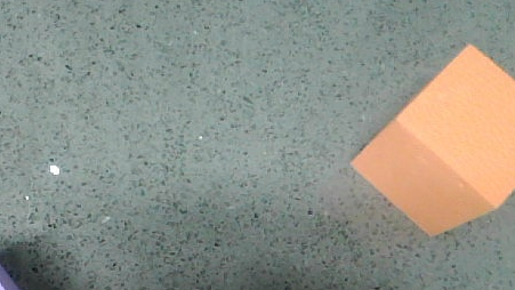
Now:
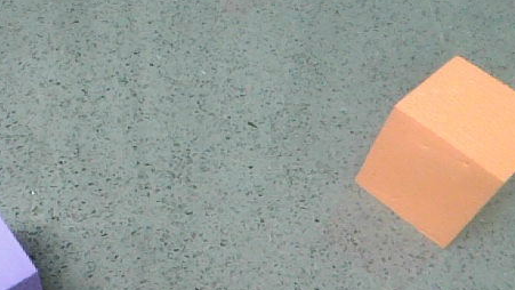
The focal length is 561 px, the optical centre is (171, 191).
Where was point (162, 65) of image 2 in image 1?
[150, 26]
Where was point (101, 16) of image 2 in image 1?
out of view
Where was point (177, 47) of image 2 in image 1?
[166, 0]
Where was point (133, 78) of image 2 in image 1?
[119, 46]
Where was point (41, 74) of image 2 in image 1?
[20, 48]
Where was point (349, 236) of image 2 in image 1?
[341, 228]
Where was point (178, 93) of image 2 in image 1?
[169, 63]
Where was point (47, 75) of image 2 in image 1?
[26, 49]
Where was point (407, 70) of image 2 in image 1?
[416, 16]
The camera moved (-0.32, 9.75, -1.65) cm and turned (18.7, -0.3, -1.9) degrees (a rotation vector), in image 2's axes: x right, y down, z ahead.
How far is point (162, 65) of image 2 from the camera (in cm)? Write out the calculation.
In image 1: (150, 26)
Lens distortion: small
Without the rotation = (150, 26) rotated by (-18.7, 0.3, 1.9) degrees = (156, 213)
Disparity in y = 213 - 65 = 148 px
Pixels from centre = 213 - 191 = 22 px
Depth = (focal length * move down - pixels from centre * move ahead) / disparity = (561 * 9.75 - 22 * (-1.65)) / 148 = (5469.75 - (-36.3)) / 148 = 5506.05 / 148 = 37.2 cm
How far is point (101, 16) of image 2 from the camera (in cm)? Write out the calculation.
In image 1: out of view, so can't triangulate
Depth: about 39.4 cm
